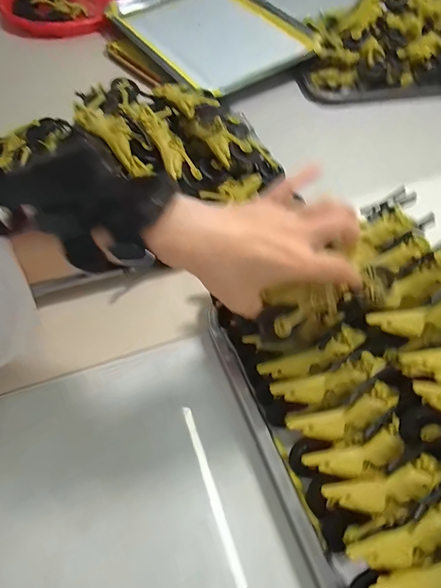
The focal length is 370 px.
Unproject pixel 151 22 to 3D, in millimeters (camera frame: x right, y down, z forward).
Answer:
(-134, -525, 736)

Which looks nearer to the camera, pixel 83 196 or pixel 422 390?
pixel 83 196

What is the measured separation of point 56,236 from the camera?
0.24 meters

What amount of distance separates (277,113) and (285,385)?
520mm

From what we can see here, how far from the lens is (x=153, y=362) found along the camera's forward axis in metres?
0.38

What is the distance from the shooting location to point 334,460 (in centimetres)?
29.6

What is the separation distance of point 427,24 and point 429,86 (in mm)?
91

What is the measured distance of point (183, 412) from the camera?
1.143ft

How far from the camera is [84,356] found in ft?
1.21

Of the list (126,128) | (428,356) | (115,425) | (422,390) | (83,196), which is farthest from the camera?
(126,128)

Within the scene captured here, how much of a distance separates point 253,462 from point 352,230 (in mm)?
213

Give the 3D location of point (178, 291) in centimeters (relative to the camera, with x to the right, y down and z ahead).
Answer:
(-4.7, -0.3, 41.7)

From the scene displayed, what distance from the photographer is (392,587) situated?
24.2cm

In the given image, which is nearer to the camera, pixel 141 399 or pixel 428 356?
pixel 428 356

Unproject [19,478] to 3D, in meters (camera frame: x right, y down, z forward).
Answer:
(-0.169, 0.155, 0.309)

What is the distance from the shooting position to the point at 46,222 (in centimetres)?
22.6

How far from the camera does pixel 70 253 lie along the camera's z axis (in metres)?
0.25

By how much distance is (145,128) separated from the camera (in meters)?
0.41

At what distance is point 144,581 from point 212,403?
14.6cm

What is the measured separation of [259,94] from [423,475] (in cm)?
59.7

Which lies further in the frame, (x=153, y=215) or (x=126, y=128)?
(x=126, y=128)

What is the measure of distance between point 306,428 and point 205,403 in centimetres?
9.8

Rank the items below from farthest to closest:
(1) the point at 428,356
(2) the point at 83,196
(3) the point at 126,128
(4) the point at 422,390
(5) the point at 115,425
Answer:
(3) the point at 126,128 > (5) the point at 115,425 > (1) the point at 428,356 > (4) the point at 422,390 > (2) the point at 83,196
